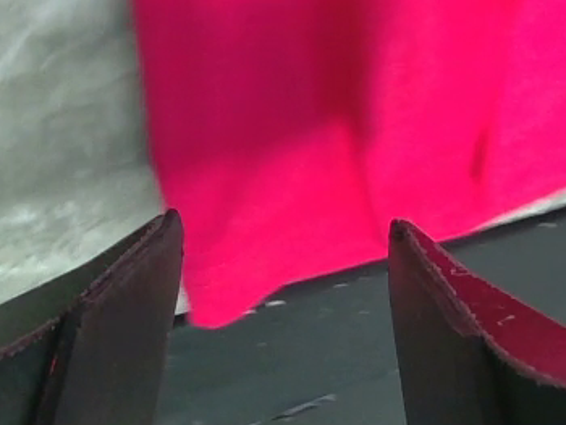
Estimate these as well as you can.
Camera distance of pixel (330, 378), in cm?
27.3 cm

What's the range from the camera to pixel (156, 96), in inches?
6.4 in

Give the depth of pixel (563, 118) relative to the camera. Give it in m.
0.224 m

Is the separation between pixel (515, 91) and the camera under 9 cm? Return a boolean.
false

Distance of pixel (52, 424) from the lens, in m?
0.081 m

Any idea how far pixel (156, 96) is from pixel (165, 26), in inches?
0.7 in

